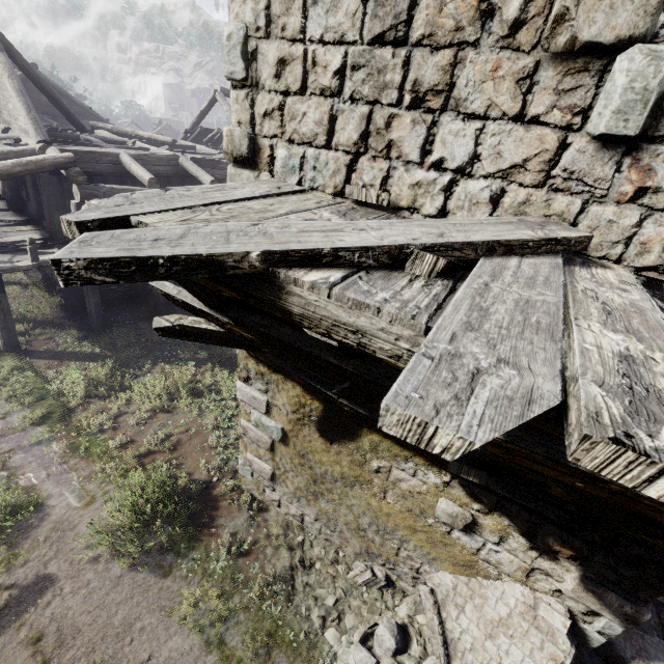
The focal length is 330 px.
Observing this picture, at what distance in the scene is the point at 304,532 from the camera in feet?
21.7

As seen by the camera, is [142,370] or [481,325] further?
[142,370]

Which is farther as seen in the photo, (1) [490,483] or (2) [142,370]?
(2) [142,370]

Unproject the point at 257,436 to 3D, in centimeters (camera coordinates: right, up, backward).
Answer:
(-136, -191, -609)

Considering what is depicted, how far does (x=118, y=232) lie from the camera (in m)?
1.77

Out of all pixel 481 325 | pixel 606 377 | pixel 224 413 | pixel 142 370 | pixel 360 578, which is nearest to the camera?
pixel 606 377

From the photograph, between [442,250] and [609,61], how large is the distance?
68.7 inches

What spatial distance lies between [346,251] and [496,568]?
16.4 ft

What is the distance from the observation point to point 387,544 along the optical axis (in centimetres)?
551

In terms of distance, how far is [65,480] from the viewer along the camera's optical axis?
704 centimetres

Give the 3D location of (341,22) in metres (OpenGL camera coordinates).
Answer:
(0.08, 2.66, -2.85)

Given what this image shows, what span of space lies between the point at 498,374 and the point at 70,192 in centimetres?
1551

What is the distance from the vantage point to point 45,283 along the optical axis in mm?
14305

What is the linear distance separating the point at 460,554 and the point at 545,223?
4567 millimetres

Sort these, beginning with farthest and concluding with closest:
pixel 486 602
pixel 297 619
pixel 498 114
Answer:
pixel 297 619, pixel 486 602, pixel 498 114

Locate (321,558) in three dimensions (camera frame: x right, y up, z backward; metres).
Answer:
(-0.20, -4.25, -6.23)

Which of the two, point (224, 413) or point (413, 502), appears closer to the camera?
point (413, 502)

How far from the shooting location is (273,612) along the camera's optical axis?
543 centimetres

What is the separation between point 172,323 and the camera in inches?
153

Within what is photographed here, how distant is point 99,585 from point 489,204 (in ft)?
25.8

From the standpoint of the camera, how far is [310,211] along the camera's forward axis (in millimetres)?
2910

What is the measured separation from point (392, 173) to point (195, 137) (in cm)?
2316

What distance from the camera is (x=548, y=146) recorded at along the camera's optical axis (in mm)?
2502
